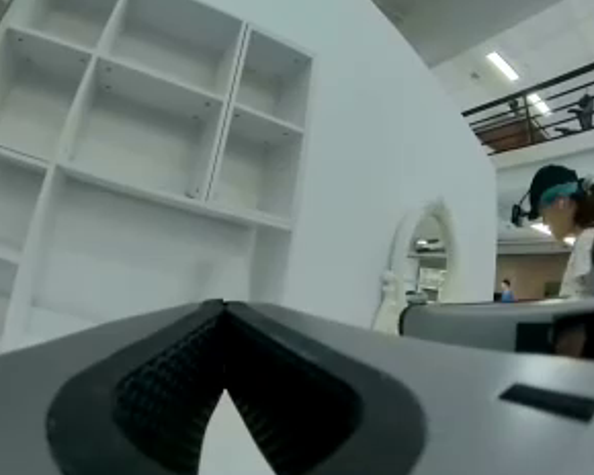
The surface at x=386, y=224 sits 153 centimetres from the camera.
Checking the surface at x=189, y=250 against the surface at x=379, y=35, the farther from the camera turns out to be the surface at x=379, y=35.
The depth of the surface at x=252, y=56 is 104 centimetres.
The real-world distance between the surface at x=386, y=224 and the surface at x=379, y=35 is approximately 109 centimetres.
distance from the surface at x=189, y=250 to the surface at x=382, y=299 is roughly 93 centimetres
